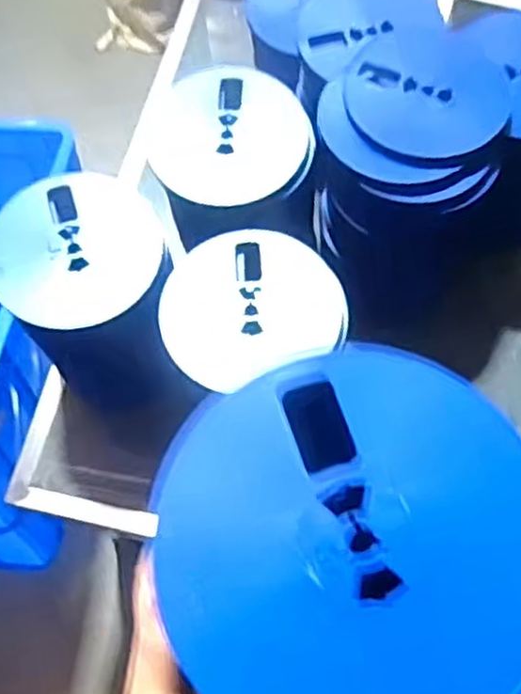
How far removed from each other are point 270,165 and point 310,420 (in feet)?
1.733

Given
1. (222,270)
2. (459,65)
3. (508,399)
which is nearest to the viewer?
(222,270)

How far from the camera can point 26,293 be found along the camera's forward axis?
0.749 m

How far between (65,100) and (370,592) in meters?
1.840

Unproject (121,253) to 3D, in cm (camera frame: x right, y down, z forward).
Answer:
(-13.9, -9.2, 77.2)

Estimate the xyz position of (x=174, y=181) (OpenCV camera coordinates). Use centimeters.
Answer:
(-9.0, -17.4, 81.7)

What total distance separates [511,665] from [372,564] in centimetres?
6.9

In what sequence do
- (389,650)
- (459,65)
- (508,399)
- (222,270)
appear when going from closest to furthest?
(389,650) < (222,270) < (459,65) < (508,399)

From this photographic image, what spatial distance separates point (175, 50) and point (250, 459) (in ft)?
3.383

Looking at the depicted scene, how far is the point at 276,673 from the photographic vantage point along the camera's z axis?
0.294m

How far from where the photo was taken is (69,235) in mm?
778

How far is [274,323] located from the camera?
0.729 metres

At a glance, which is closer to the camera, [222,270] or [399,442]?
[399,442]

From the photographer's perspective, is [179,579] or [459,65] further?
[459,65]

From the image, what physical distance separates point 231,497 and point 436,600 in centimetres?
9.7

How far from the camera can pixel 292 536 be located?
30.7 centimetres

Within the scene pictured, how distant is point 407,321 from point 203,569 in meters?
0.708

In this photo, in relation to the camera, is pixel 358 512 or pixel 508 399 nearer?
pixel 358 512

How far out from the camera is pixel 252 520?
0.309 meters

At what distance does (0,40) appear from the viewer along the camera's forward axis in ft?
6.229

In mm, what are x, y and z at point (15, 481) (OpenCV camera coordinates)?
(-300, 167, 920)

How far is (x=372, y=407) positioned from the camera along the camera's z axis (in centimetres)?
33.0

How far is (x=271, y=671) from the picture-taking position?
29.4 cm
